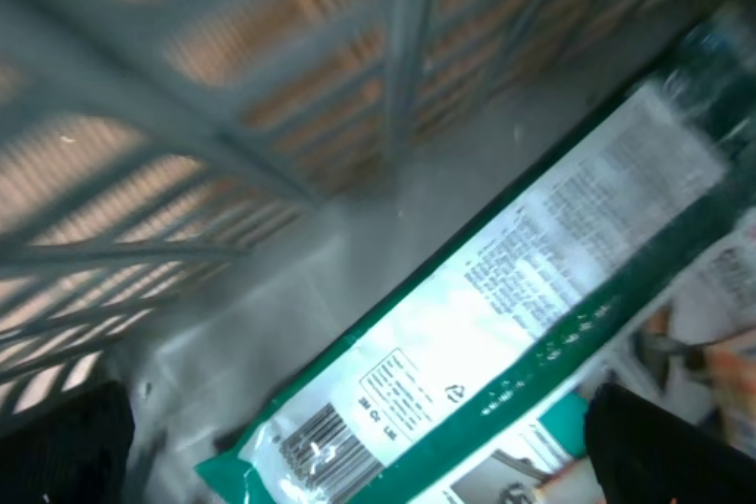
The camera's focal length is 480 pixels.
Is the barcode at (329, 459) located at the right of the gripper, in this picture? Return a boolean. False
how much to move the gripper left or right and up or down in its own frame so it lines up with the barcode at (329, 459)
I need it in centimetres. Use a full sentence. The sideways and vertical offset from the gripper's axis to the barcode at (329, 459) is 1.1 centimetres to the left and 11.2 centimetres down.
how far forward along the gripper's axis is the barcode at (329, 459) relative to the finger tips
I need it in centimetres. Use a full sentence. Counting only the direction the gripper points, the barcode at (329, 459) is ahead of the jaw tips by 8.0 centimetres.
